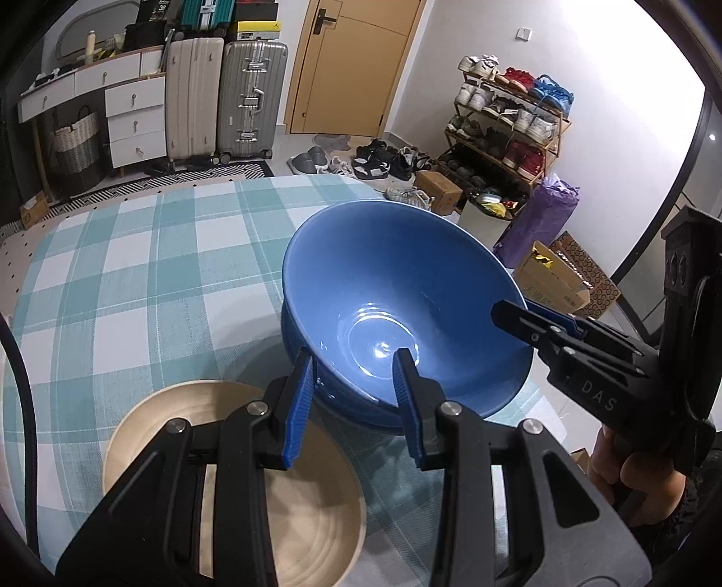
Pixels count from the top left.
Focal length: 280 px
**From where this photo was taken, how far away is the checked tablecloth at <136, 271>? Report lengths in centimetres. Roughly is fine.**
33 cm

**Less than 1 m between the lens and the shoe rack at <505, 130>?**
no

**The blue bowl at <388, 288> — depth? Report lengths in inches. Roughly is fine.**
8 in

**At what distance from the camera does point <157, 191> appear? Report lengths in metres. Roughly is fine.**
1.32 m

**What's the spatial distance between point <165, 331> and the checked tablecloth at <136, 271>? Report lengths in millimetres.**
135 mm

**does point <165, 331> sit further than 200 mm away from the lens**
yes

